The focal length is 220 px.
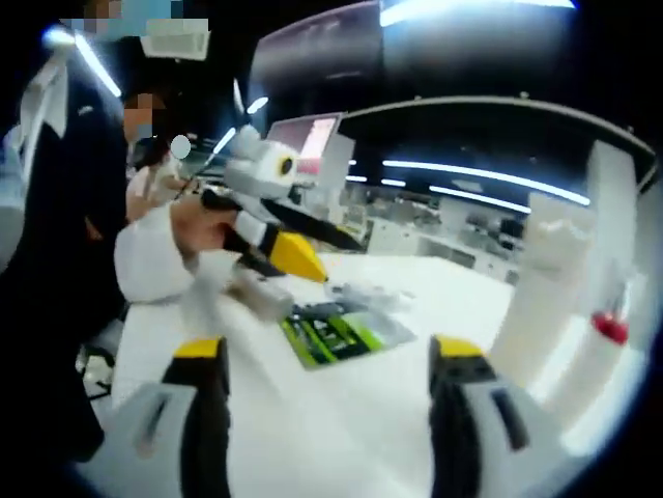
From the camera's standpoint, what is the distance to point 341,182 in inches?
192.38

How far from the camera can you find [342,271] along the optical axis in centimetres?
49.3

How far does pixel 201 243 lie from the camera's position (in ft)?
0.747

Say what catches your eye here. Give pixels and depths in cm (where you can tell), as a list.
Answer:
- sachet [337, 332]: 24.1 cm
- table [310, 436]
- blurred bottles [610, 328]

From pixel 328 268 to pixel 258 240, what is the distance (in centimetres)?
31.6

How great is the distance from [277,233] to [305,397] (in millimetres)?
138

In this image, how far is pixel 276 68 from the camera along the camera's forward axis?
2.068 ft

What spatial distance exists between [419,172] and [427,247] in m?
2.819

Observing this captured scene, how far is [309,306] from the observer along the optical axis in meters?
0.294

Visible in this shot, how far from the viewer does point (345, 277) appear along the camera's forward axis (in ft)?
1.487

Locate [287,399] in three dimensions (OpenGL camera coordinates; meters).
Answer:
(-0.033, -0.119, -0.135)

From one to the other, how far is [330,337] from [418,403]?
120mm

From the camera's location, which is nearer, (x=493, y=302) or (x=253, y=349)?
(x=253, y=349)

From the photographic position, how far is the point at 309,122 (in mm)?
671

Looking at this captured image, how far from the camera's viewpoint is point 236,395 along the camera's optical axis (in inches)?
4.88

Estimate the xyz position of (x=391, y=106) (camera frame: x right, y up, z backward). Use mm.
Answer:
(1001, 2284, -2929)

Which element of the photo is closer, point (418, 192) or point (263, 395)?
point (263, 395)
